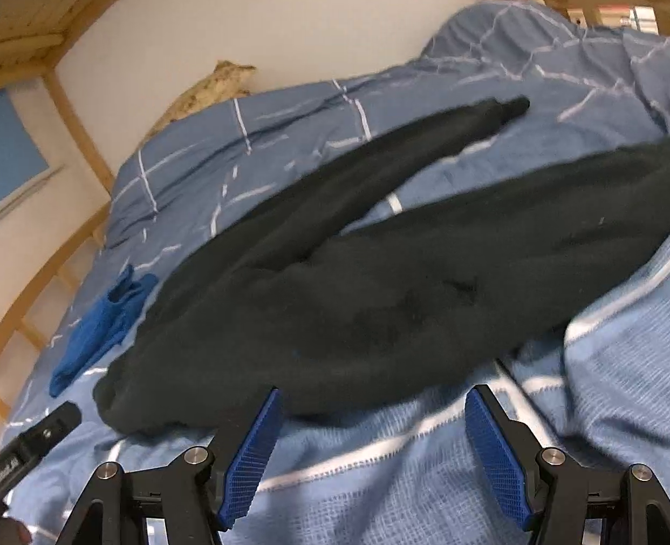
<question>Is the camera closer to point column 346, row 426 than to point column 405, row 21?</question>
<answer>yes</answer>
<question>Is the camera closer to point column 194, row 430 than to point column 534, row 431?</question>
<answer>no</answer>
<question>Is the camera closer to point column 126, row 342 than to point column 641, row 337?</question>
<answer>no</answer>
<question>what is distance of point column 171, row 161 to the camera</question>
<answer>around 0.869 meters</answer>
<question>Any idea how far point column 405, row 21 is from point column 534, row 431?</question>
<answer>around 1.395 meters</answer>
